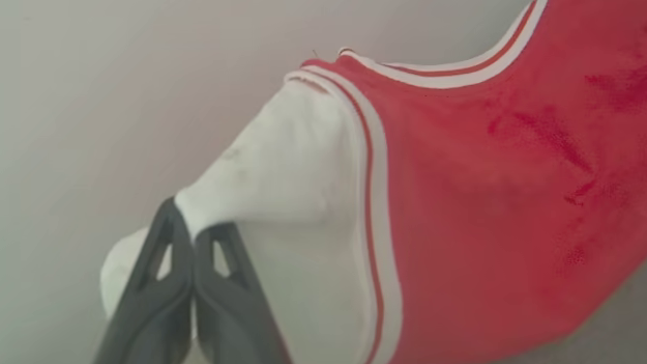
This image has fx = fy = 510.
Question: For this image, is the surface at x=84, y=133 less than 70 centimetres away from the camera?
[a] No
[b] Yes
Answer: [b] Yes

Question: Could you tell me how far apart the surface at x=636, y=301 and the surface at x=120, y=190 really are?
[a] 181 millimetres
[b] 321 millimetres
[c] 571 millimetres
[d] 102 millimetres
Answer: [b] 321 millimetres

